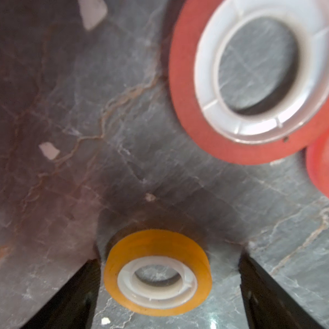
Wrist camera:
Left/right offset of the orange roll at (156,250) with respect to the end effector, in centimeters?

Probably 0.6 centimetres left.

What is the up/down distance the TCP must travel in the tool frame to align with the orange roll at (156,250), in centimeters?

A correction of 1.8 centimetres up.

